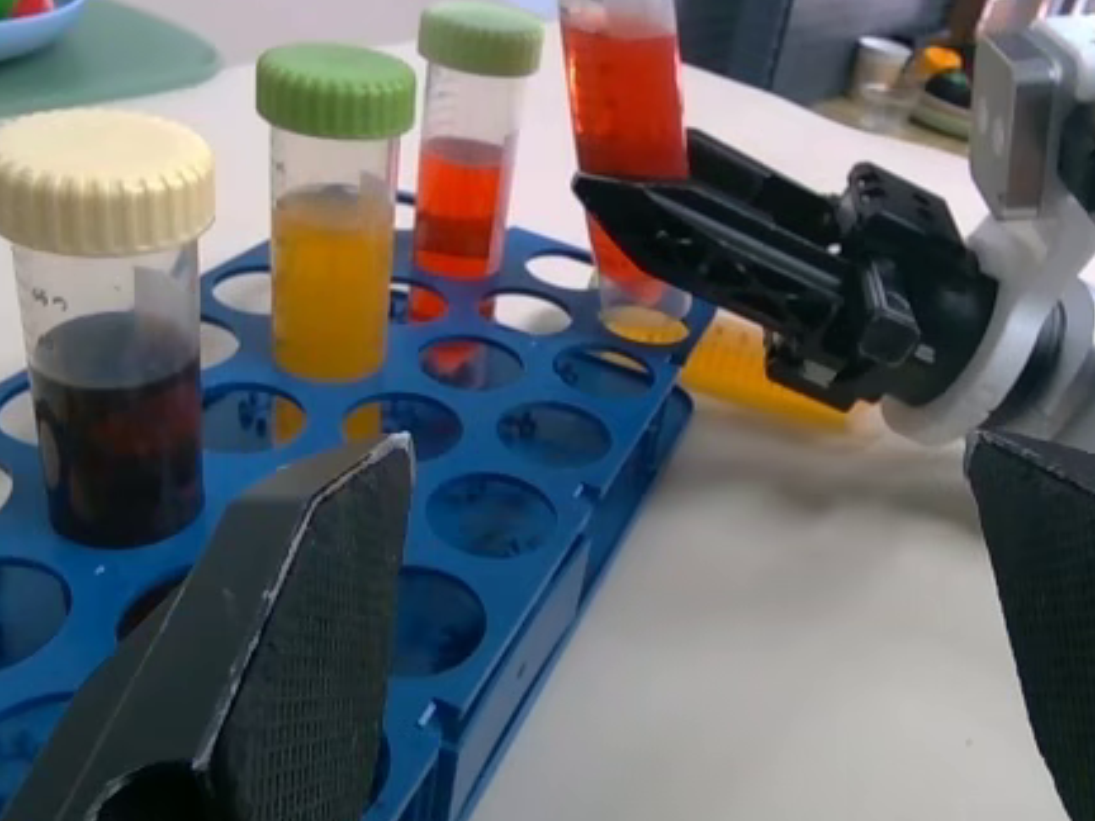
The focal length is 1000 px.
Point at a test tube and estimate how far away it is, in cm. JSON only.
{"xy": [102, 196], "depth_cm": 14.8}
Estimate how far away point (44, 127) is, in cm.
16.2
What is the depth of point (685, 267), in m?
0.26
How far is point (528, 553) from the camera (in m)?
0.20
